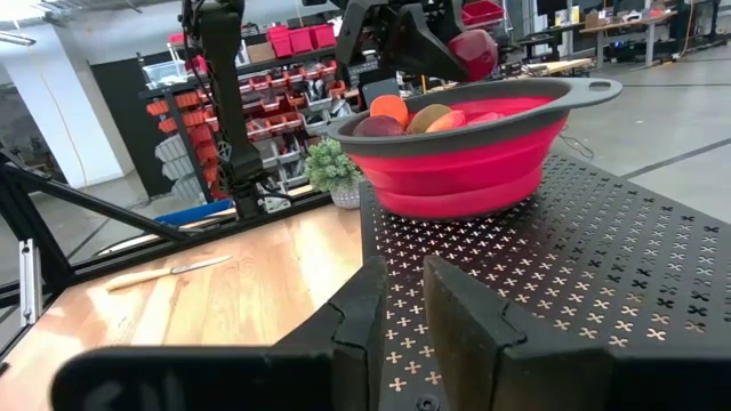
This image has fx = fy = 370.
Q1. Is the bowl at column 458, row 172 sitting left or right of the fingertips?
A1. Right

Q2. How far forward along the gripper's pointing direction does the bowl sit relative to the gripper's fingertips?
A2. 0.14 m

